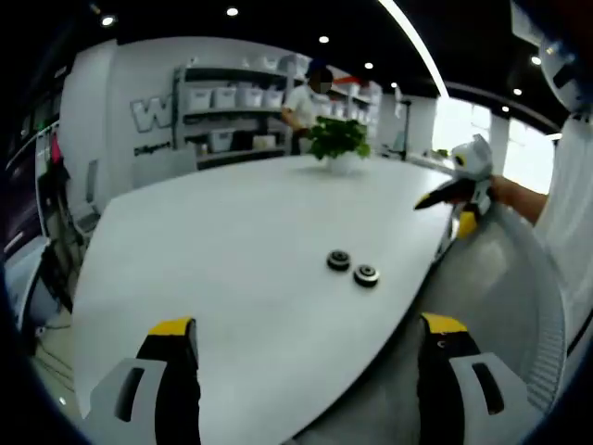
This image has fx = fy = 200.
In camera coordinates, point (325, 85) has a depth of 150 centimetres.
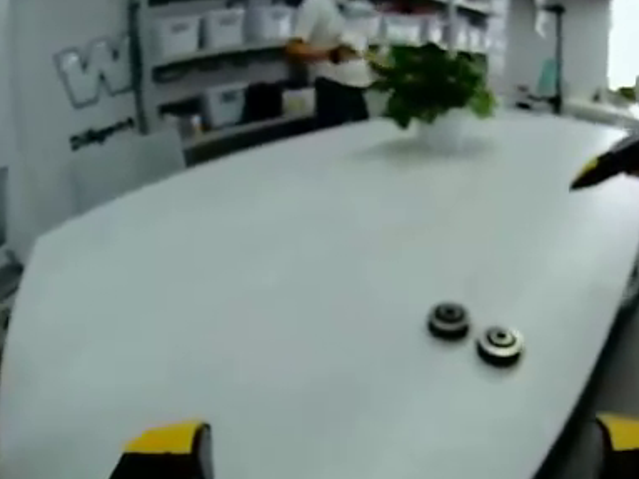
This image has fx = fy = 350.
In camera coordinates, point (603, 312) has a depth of 30 centimetres.
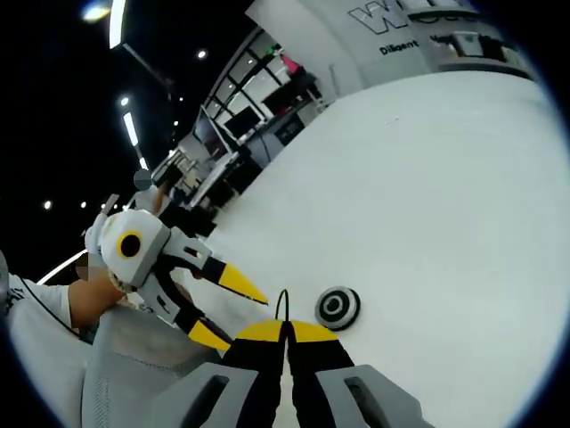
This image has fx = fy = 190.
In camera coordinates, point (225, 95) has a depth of 344 centimetres.
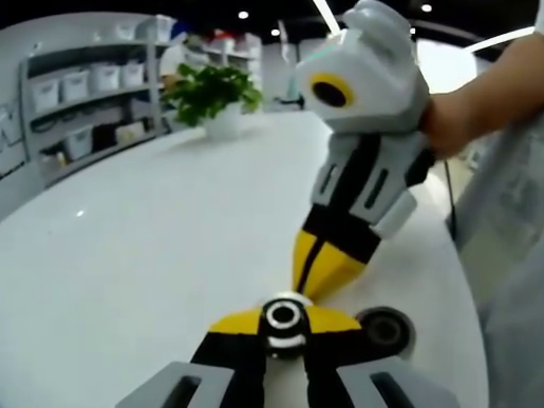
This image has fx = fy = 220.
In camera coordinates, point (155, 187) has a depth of 39 centimetres.
